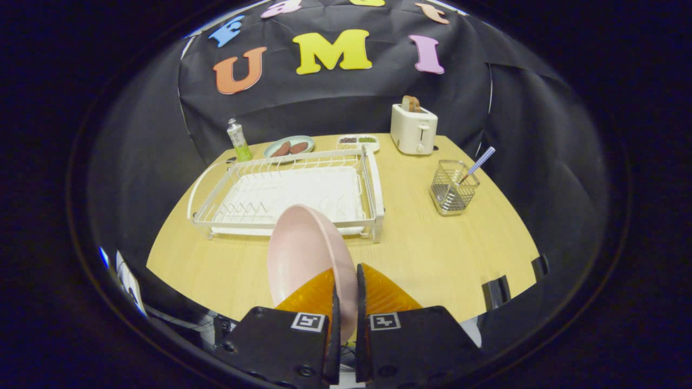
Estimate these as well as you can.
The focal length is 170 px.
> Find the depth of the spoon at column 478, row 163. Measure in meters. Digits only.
0.281
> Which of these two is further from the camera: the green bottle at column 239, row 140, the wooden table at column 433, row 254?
green bottle
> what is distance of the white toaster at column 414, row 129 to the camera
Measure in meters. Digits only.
0.492
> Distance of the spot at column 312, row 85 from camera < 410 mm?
no
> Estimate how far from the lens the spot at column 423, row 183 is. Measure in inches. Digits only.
17.8
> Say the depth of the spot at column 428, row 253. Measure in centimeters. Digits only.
28.7
